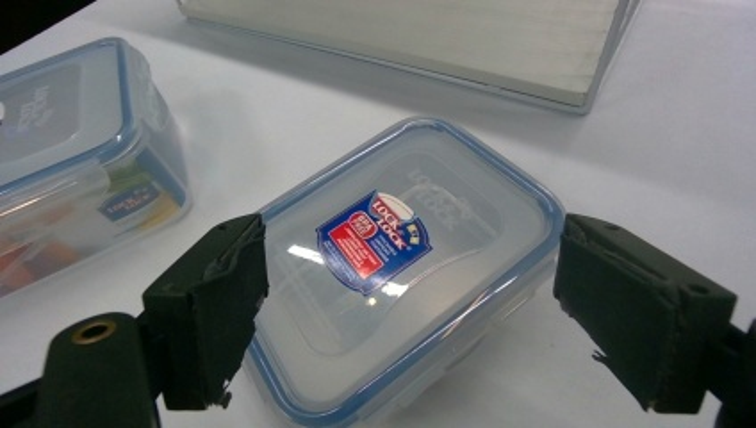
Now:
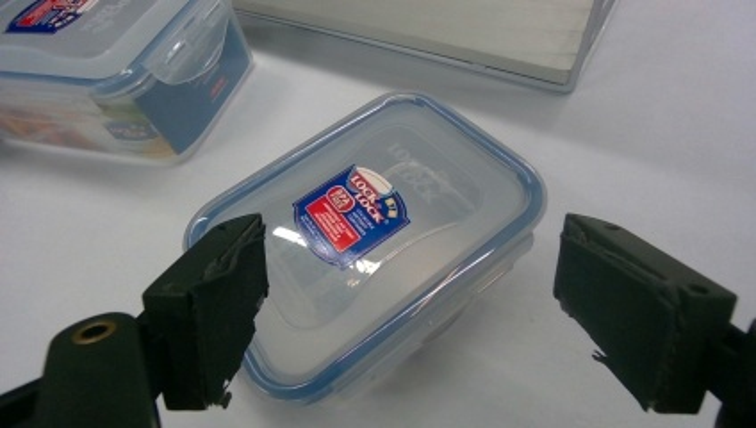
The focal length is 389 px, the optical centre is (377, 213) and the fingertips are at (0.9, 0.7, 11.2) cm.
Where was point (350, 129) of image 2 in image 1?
[368, 155]
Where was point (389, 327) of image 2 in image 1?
[414, 354]
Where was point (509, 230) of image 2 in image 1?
[531, 258]
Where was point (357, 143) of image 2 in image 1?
[377, 169]
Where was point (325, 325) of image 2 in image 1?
[349, 352]
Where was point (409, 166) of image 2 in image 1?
[430, 192]
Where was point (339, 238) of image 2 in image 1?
[362, 264]
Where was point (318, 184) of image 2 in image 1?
[340, 210]
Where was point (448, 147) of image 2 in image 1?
[468, 173]
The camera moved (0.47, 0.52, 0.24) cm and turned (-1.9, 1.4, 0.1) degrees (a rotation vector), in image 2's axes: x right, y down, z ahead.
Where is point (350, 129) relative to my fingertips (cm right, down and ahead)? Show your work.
Same point in image 1: (368, 155)
Lens distortion: small
Corrected for the turn = (368, 155) rotated by (1.9, -1.4, -0.1) degrees = (358, 142)
Shift in y = 142 − 129 = 13 px
Pixels from centre = 142 − 213 = -71 px
Depth = (focal length × move down − pixels from centre × move ahead) / shift = (389 × 0.52 − (-71) × 0.24) / 13 = (202.28 − (-17.04)) / 13 = 219.32 / 13 = 16.9 cm
Right of the camera = (x − centre x) × depth / focal length = (350 − 377) × 16.9 / 389 = -1.2 cm
Down from the camera = (y − centre y) × depth / focal length = (129 − 213) × 16.9 / 389 = -3.6 cm
Offset = (right, down, depth) − fingertips = (-1.2, -3.6, 16.9) − (0.9, 0.7, 11.2) = (-2.1, -4.3, 5.7) cm
Would closing now pinch that exact spot? no
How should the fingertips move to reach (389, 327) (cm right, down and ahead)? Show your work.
Same point in image 1: (414, 354)
Lens distortion: small
Corrected for the turn = (414, 354) rotated by (1.9, -1.4, -0.1) degrees = (404, 339)
Shift in x = 404 − 389 = 15 px
Pixels from centre = 404 − 377 = 27 px
Depth = (focal length × move right − pixels from centre × move ahead) / shift = (389 × 0.47 − 27 × 0.24) / 15 = (182.83 − 6.48) / 15 = 176.35 / 15 = 11.8 cm
Right of the camera = (x − centre x) × depth / focal length = (389 − 377) × 11.8 / 389 = 0.4 cm
Down from the camera = (y − centre y) × depth / focal length = (327 − 213) × 11.8 / 389 = 3.5 cm
Offset = (right, down, depth) − fingertips = (0.4, 3.5, 11.8) − (0.9, 0.7, 11.2) = (-0.5, 2.8, 0.6) cm
Would closing now pinch that exact spot? no
